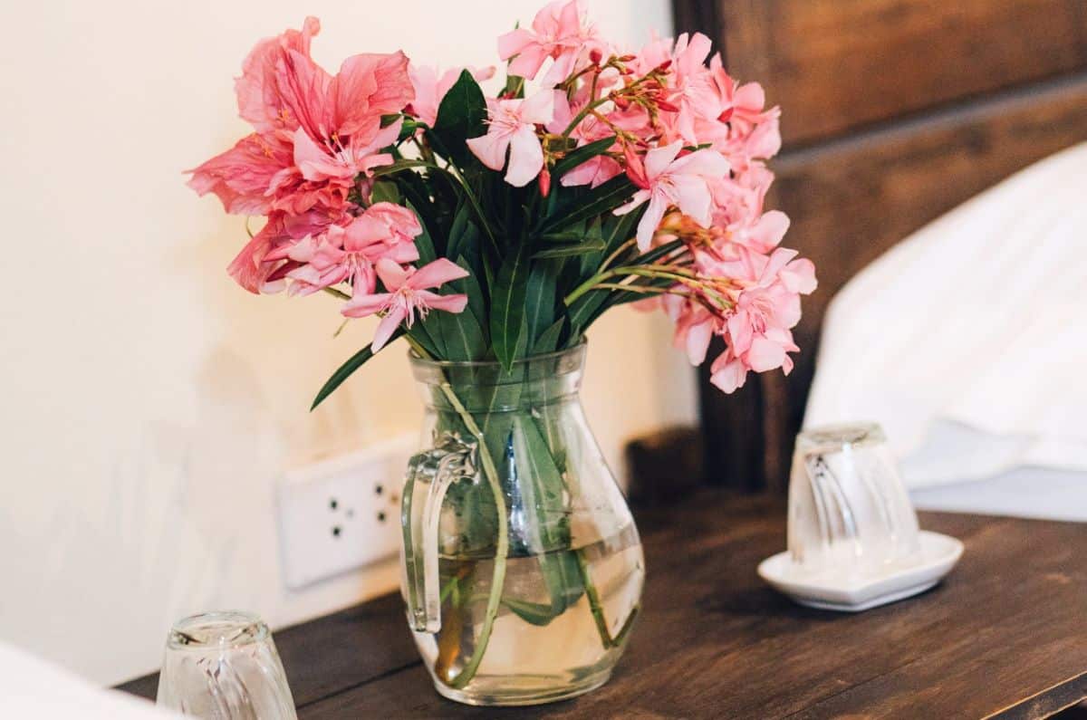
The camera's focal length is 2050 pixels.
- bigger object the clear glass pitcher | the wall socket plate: clear glass pitcher
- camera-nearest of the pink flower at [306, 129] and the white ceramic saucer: pink flower
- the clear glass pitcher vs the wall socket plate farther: wall socket plate
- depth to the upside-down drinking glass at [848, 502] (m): 1.4
